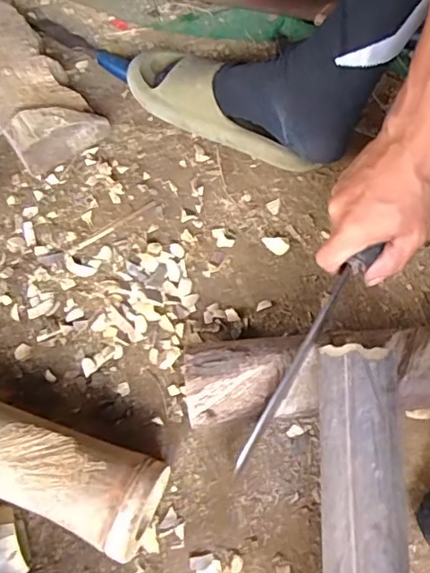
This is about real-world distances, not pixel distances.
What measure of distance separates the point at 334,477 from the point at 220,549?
0.128 meters

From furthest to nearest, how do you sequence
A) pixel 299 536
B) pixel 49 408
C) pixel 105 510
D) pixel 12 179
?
pixel 12 179
pixel 49 408
pixel 299 536
pixel 105 510

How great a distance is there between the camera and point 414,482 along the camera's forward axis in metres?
0.491

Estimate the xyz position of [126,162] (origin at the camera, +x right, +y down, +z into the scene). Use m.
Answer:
(-0.104, -0.147, 0.629)

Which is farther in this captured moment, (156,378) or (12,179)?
(12,179)

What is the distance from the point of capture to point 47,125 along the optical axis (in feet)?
1.879

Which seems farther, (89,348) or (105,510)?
(89,348)

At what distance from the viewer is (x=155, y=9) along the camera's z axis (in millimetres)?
709

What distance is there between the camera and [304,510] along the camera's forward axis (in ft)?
1.581

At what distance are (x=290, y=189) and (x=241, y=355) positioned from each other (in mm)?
221

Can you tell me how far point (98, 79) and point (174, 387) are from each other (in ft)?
1.347

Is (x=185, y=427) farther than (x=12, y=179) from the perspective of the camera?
No

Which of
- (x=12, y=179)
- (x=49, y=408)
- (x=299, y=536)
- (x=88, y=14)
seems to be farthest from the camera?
(x=88, y=14)

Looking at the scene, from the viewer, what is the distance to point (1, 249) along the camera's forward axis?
0.593 meters

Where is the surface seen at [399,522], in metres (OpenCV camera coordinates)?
(0.126, 0.160, 0.393)

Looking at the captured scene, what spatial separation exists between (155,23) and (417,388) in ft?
1.818

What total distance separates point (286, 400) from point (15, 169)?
0.403 m

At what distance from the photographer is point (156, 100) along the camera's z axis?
1.975 ft

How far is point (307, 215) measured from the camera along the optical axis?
593mm

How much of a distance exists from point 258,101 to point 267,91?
15 millimetres

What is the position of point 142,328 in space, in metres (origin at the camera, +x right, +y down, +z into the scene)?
(-0.072, 0.039, 0.544)

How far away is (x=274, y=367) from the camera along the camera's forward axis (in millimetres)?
472

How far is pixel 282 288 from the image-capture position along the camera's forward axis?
0.561m
